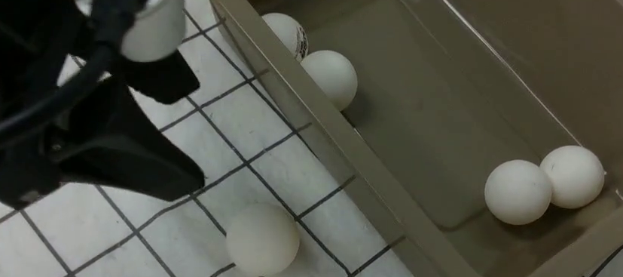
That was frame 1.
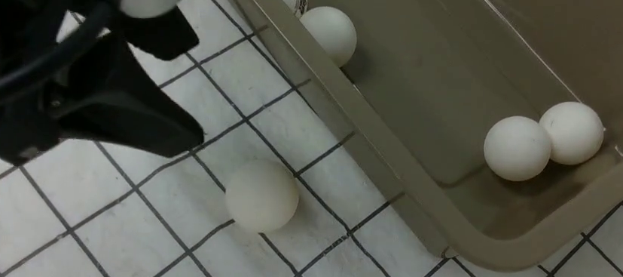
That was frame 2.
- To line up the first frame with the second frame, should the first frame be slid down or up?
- Up
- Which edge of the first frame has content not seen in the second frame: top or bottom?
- Top
